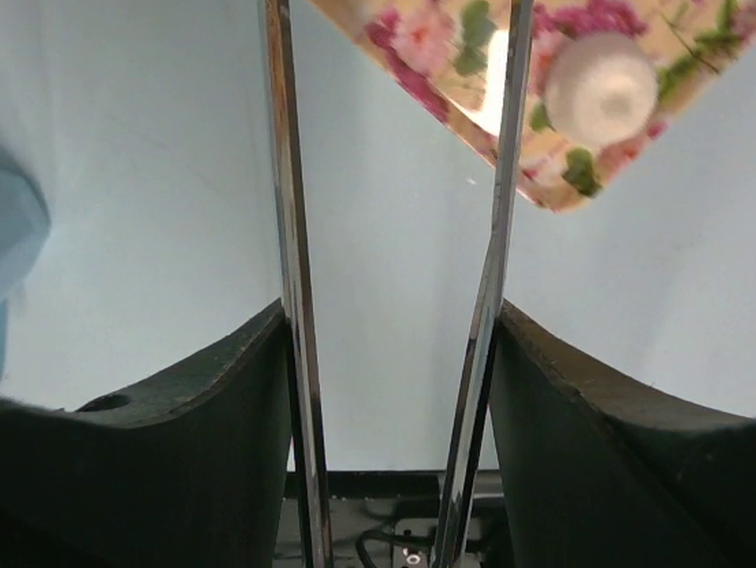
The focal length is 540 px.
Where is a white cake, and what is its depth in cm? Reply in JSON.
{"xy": [602, 84], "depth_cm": 25.5}
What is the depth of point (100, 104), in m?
0.28
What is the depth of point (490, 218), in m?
0.31
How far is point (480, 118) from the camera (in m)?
0.29
